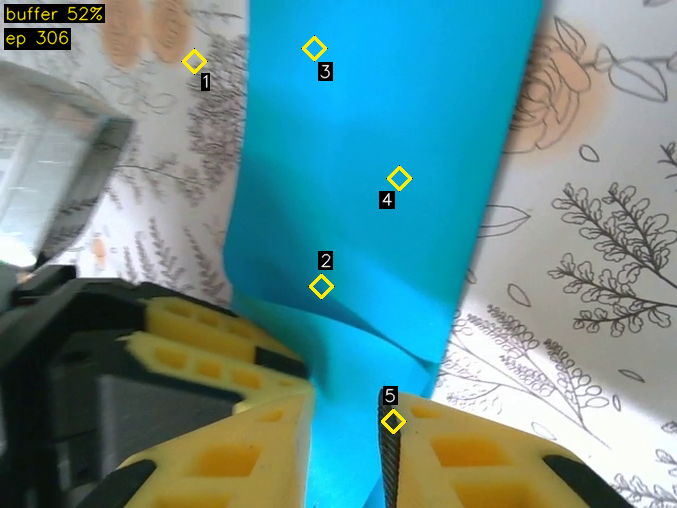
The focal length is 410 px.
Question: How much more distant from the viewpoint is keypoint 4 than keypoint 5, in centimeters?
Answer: 4.3cm

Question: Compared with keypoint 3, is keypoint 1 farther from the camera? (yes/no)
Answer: yes

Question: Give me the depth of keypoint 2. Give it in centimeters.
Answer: 14.5cm

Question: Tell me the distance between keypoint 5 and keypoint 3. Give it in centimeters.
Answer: 10.9cm

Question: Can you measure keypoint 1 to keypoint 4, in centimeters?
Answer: 10.4cm

